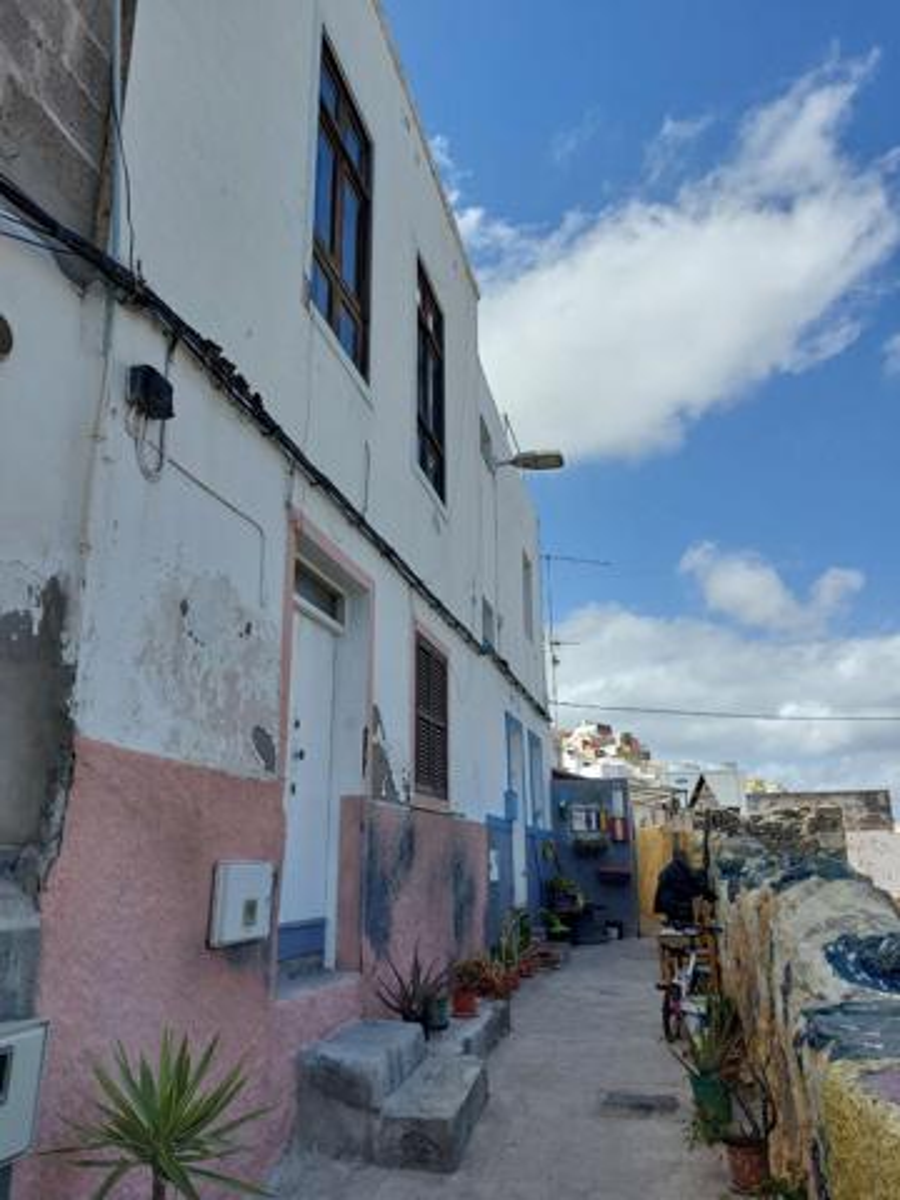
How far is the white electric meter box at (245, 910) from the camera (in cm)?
372.7
